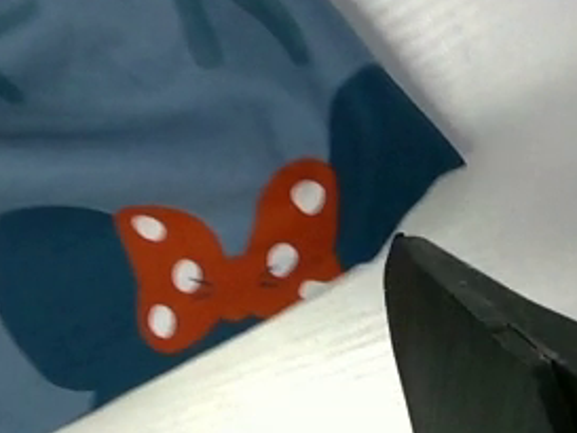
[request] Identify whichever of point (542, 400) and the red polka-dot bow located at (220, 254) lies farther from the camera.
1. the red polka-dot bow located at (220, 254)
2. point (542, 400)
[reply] 1
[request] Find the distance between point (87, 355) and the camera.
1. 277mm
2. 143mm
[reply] 1
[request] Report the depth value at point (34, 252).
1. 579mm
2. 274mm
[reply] 2
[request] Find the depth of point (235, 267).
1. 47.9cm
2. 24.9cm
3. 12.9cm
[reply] 2
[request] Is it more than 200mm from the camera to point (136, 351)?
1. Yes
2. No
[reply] 1
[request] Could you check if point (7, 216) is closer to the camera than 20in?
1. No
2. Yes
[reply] 2
